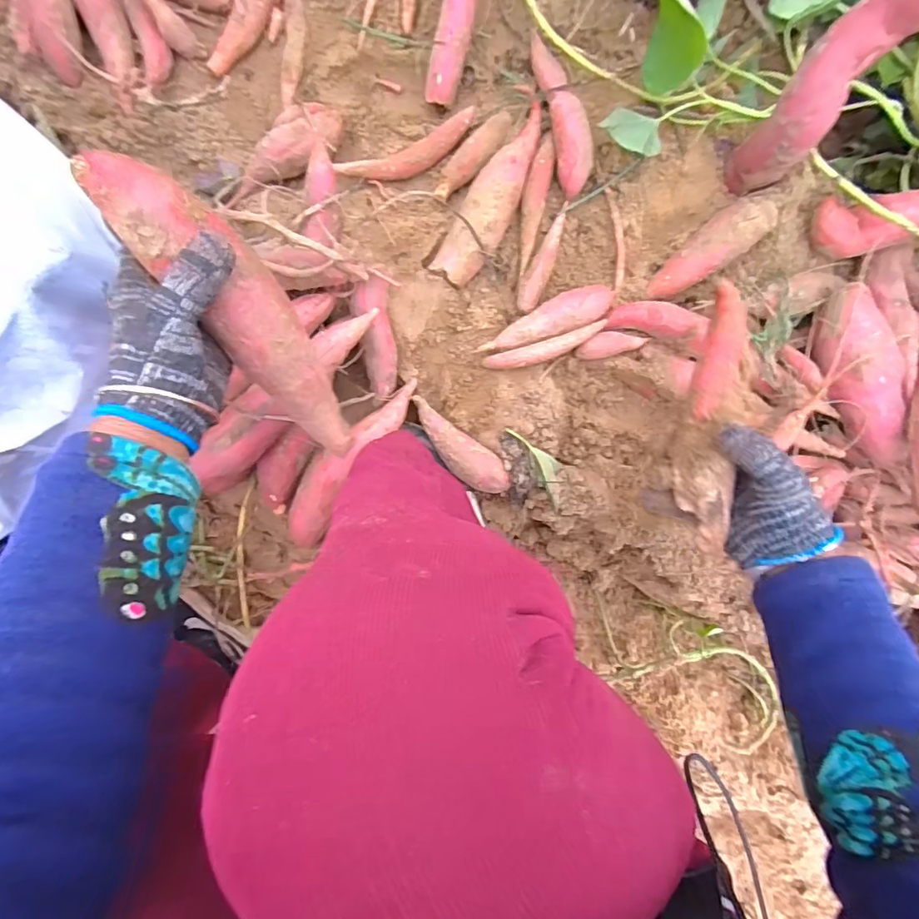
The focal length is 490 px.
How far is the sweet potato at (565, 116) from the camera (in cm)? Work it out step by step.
Edge pixels: (535, 32), (573, 198)
Real size ≈ 17.6 cm
Size in the image = √((573 - 535)² + (198 - 32)²) = 170 px
Depth = focal length · real size / size in the image = 490 · 17.6 / 170 = 50.7 cm
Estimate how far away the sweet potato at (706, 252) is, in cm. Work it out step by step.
Edge pixels: (652, 299), (778, 194)
Real size ≈ 17.1 cm
Size in the image = √((778 - 652)² + (299 - 194)²) = 164 px
Depth = focal length · real size / size in the image = 490 · 17.1 / 164 = 51.1 cm
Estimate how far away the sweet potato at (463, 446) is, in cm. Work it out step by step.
Edge pixels: (417, 414), (509, 485)
Real size ≈ 12.9 cm
Size in the image = √((509 - 417)² + (485 - 414)²) = 116 px
Depth = focal length · real size / size in the image = 490 · 12.9 / 116 = 54.5 cm
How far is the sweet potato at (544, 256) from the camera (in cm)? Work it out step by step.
Edge pixels: (566, 213), (519, 311)
Real size ≈ 11.9 cm
Size in the image = √((566 - 519)² + (311 - 213)²) = 109 px
Depth = focal length · real size / size in the image = 490 · 11.9 / 109 = 53.5 cm
